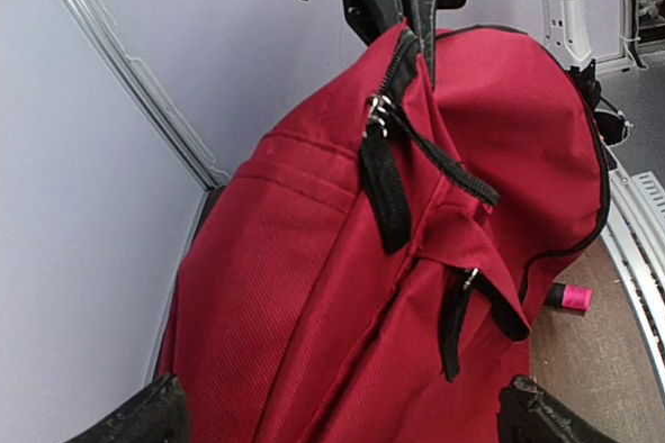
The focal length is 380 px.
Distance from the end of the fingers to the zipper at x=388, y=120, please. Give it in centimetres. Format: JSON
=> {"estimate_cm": 9.0}
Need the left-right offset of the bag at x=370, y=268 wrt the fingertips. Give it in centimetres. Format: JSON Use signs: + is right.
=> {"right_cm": 0.8}
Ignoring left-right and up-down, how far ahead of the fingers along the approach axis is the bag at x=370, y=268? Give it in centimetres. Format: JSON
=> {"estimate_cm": 3.6}
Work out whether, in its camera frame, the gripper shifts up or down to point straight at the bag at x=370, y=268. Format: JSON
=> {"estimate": "up"}
